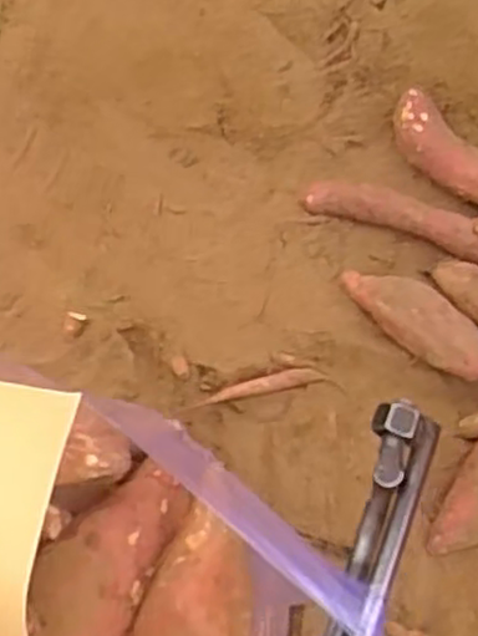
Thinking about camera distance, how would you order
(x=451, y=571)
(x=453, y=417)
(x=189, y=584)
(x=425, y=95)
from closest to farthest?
(x=189, y=584)
(x=451, y=571)
(x=453, y=417)
(x=425, y=95)

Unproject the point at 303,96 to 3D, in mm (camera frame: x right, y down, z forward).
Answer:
(88, -301, 1205)

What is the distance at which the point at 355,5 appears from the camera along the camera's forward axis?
1.236 metres

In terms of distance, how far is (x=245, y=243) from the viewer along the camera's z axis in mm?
1135

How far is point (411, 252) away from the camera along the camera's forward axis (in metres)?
1.077

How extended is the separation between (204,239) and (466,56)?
43.1 centimetres

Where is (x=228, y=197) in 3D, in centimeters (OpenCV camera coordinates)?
(-1.3, -16.0, 117.5)

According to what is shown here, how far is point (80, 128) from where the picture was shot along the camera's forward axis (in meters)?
1.248

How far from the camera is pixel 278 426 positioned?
3.417ft

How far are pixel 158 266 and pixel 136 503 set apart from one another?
72.7 centimetres

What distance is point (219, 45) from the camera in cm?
125.2

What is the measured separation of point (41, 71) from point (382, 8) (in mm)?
491

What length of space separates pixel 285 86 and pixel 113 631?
952mm

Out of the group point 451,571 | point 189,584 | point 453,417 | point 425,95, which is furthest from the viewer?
point 425,95

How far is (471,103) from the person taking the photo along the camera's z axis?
1.170 metres

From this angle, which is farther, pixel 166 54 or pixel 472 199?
pixel 166 54

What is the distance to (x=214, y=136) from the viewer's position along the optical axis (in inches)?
47.38

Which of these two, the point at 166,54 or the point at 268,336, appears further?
the point at 166,54

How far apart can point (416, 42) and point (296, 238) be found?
1.078 feet

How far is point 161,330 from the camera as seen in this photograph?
3.613 feet

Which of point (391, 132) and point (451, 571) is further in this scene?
point (391, 132)

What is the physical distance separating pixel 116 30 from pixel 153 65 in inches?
3.30

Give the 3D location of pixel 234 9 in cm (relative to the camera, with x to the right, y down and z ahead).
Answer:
(-0.5, -44.0, 127.8)
